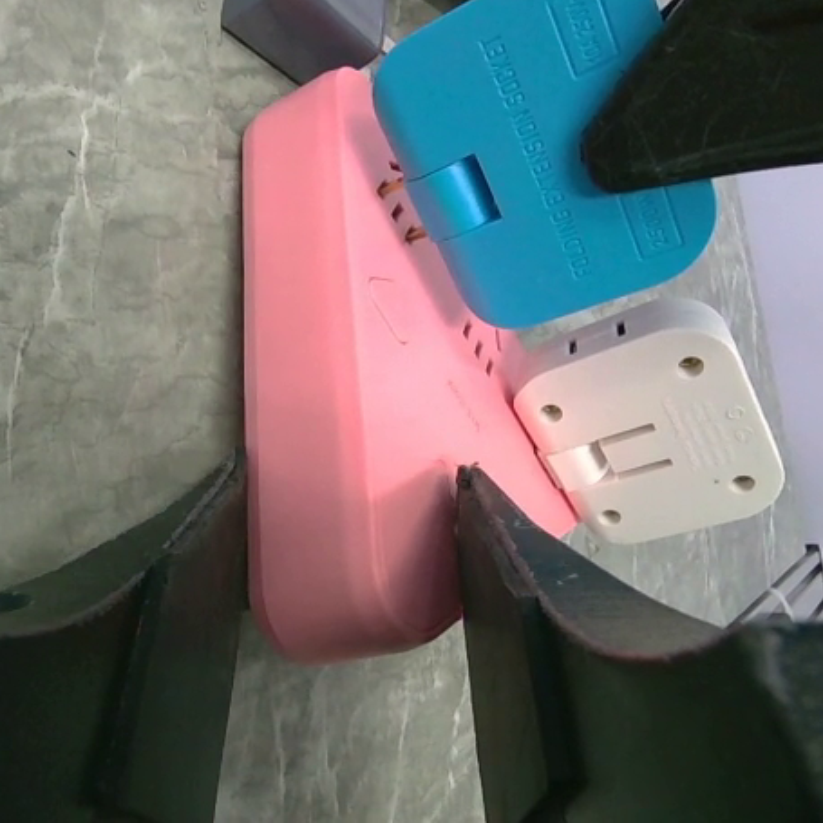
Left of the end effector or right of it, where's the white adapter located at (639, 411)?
Right.

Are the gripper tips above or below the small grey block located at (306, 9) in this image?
Below.

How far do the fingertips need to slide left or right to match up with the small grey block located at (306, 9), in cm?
Left 1.5 cm.

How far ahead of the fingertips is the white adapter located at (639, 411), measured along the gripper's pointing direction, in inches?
1.3 in.

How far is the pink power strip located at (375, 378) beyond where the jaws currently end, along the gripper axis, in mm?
8 mm.

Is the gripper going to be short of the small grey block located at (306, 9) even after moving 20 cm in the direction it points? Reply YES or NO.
NO.

